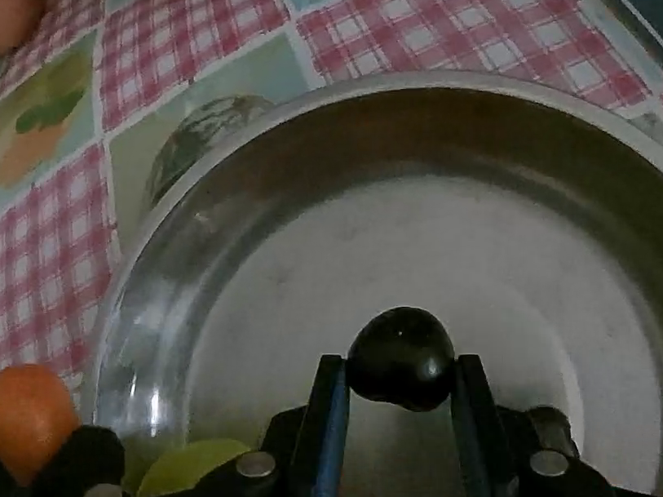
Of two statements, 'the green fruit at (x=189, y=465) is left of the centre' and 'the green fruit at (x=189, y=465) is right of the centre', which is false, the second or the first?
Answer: The second
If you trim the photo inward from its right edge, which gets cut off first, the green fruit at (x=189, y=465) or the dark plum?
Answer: The dark plum
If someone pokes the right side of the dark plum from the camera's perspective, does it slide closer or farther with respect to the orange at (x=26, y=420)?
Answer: Closer
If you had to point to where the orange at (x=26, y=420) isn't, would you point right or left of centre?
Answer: Right
